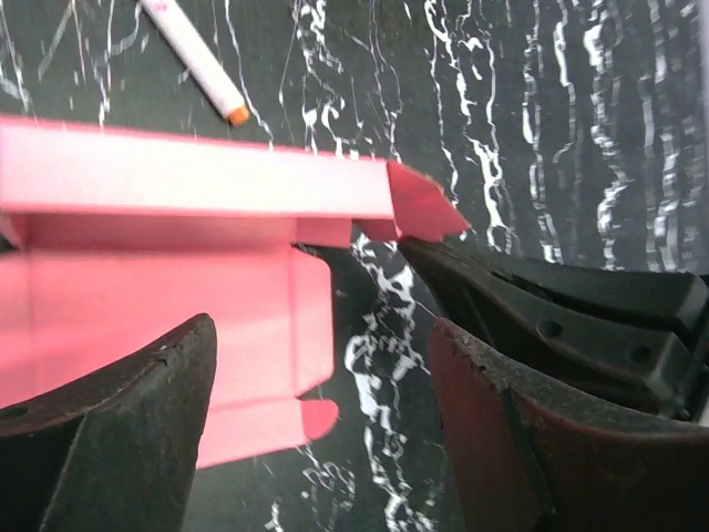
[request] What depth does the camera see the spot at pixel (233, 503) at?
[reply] 23.3 cm.
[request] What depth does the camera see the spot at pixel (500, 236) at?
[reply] 35.5 cm.
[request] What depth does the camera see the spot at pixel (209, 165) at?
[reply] 15.0 cm.
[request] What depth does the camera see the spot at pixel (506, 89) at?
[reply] 36.2 cm.
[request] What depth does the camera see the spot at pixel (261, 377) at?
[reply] 24.3 cm.
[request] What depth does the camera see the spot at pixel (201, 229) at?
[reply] 22.1 cm.
